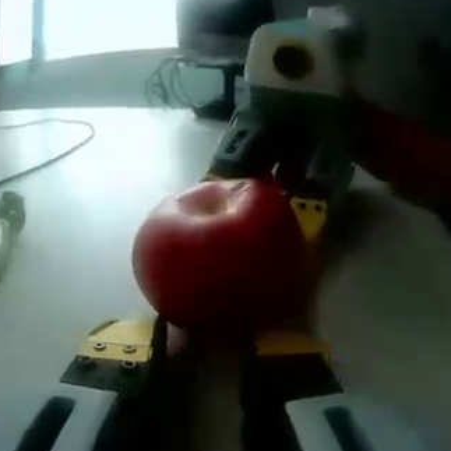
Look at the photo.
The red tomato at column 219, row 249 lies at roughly 10 cm from the camera.
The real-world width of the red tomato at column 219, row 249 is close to 7 cm.
